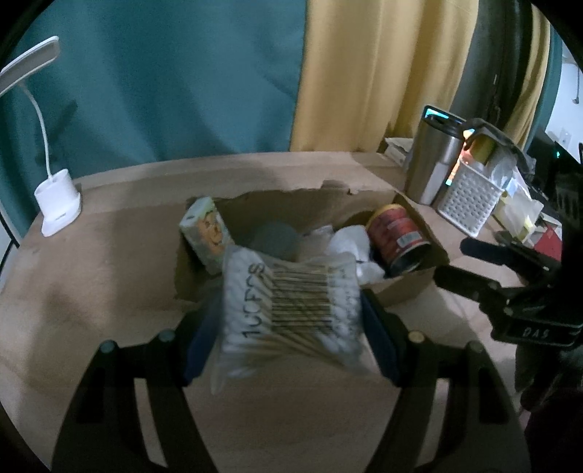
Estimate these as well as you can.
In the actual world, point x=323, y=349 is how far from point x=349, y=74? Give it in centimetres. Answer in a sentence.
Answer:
It's about 46.4 cm.
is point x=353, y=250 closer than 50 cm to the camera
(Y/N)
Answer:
Y
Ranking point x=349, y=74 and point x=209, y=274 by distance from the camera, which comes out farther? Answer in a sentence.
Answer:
Point x=349, y=74, it's more distant.
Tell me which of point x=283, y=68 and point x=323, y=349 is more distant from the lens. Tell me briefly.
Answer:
Point x=283, y=68, I'd say.
